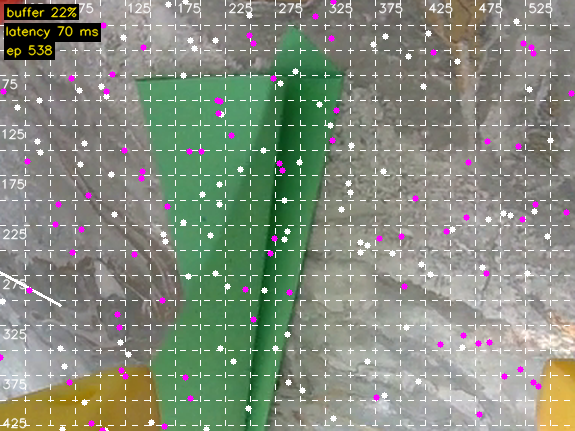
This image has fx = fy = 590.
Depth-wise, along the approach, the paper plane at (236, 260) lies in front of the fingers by 7 cm.
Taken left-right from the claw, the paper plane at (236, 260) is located 3 cm to the left.
